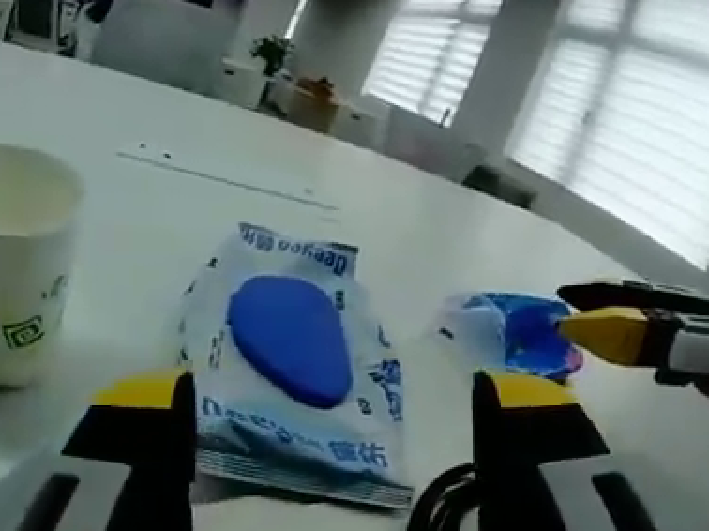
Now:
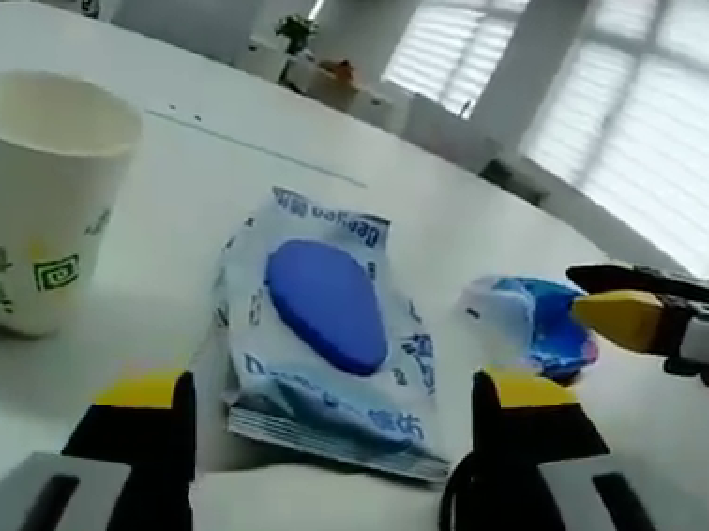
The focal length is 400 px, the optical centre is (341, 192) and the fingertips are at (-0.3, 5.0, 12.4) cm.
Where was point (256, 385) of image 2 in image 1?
[211, 427]
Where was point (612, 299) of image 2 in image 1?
[598, 316]
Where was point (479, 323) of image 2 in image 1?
[452, 343]
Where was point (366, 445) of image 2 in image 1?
[326, 477]
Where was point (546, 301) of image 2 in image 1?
[519, 316]
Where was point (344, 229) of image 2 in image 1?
[310, 260]
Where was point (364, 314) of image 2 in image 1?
[329, 345]
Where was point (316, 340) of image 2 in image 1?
[277, 376]
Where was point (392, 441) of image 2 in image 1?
[352, 472]
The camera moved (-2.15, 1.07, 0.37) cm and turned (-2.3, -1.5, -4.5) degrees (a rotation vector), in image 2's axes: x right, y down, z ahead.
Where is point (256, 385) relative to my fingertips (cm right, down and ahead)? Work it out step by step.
Match in image 1: (211, 427)
Lens distortion: too large to triangulate
Depth ≈ 12.1 cm
Right of the camera ≈ -2.9 cm
Down from the camera ≈ 6.5 cm
From the fingertips = (right, down, depth) − fingertips = (-2.9, 6.5, 12.1) − (-0.3, 5.0, 12.4) = (-2.6, 1.5, -0.3) cm
Between the fingers? maybe
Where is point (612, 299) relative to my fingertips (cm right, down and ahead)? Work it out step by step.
Match in image 1: (598, 316)
Lens distortion: too large to triangulate
Depth ≈ 15.3 cm
Right of the camera ≈ 12.9 cm
Down from the camera ≈ 5.1 cm
From the fingertips = (right, down, depth) − fingertips = (12.9, 5.1, 15.3) − (-0.3, 5.0, 12.4) = (13.2, 0.1, 2.9) cm
Between the fingers? no
